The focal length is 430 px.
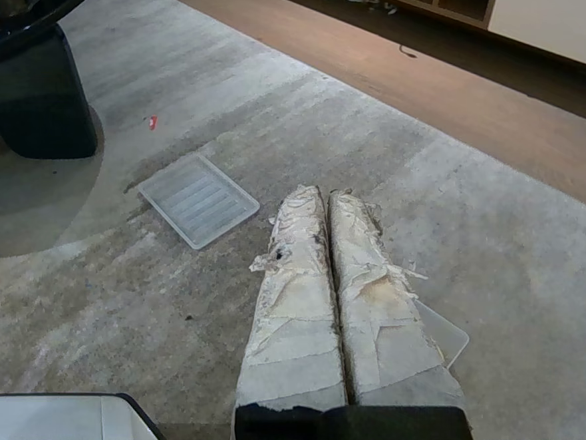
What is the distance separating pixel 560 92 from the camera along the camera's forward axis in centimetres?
123.7

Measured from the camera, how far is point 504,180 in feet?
3.309

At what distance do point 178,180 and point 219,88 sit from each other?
41.3 cm

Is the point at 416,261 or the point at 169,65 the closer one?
the point at 416,261

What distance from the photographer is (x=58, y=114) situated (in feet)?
3.368

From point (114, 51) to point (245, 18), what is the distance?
0.509m

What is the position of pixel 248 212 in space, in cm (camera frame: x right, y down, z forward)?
(-10.3, -1.6, 97.2)

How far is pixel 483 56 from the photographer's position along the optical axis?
138.6 centimetres

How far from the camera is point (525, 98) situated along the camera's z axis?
122.8 centimetres

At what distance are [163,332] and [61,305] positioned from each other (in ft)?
0.752

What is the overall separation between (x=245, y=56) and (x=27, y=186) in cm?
79.2

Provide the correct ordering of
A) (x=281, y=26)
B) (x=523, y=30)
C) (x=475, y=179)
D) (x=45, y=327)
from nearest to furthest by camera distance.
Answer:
(x=45, y=327) → (x=475, y=179) → (x=523, y=30) → (x=281, y=26)

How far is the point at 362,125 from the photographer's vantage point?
116.9 cm

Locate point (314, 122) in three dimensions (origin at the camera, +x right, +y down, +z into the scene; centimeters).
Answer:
(5.9, -26.8, 118.8)

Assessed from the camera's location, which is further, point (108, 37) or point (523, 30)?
point (108, 37)

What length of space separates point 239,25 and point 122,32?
17.63 inches

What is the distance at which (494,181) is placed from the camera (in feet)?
3.302

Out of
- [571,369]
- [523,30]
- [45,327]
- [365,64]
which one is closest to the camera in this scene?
[571,369]

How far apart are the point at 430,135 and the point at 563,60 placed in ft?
1.494

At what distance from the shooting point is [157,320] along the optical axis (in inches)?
31.71

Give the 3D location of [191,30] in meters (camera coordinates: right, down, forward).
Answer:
(-0.382, -0.710, 1.607)

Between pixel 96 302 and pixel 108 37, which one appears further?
pixel 108 37

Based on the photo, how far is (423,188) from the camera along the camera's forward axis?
1000 mm
